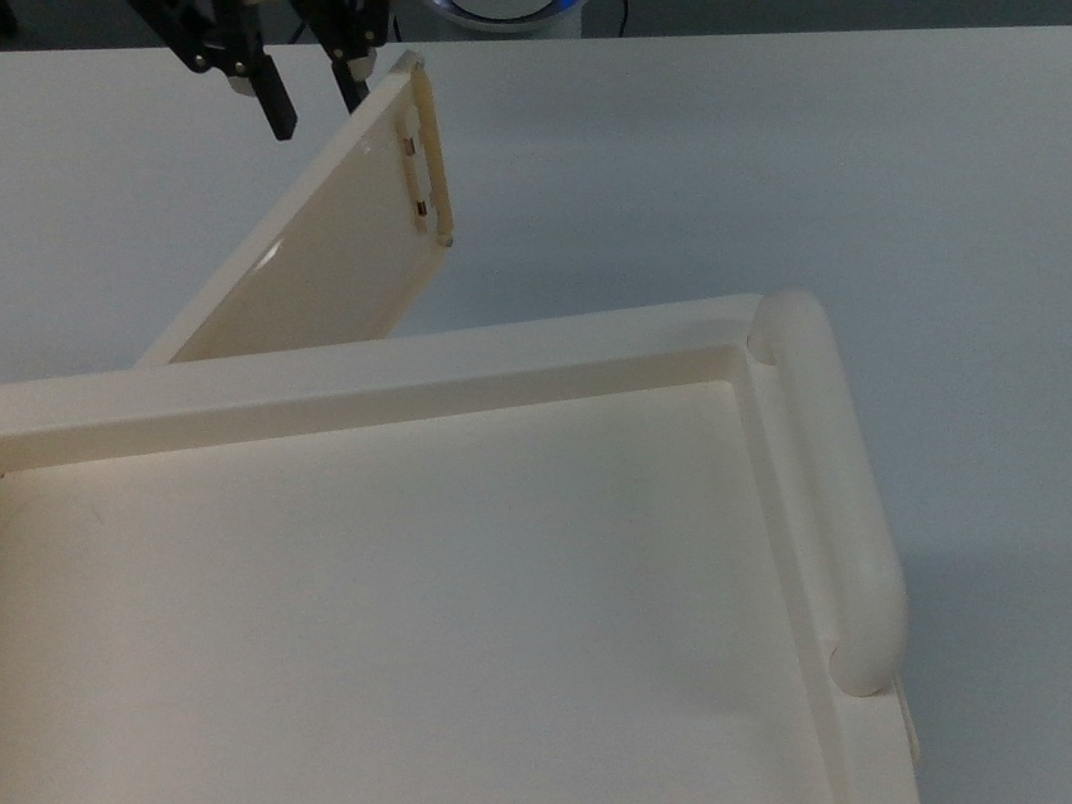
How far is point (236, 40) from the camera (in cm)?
53.9
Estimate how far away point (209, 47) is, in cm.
54.8
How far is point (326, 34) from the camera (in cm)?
53.5
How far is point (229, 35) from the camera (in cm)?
53.7
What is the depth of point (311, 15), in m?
0.52
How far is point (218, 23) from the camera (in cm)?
52.8
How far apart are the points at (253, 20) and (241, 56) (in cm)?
2.2
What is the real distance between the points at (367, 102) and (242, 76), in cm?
6.1
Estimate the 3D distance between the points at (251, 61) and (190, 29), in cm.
3.0
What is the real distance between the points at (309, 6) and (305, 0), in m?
0.003
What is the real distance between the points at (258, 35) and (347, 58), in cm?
5.2
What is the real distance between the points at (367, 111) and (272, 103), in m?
0.05
